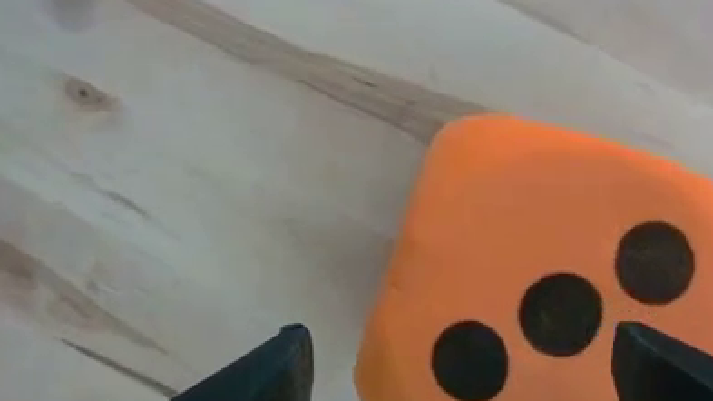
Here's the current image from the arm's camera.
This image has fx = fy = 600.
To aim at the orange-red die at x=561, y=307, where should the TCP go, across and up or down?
Translate 1.8cm to the right and 0.2cm up.
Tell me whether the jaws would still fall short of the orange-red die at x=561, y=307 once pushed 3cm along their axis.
No.
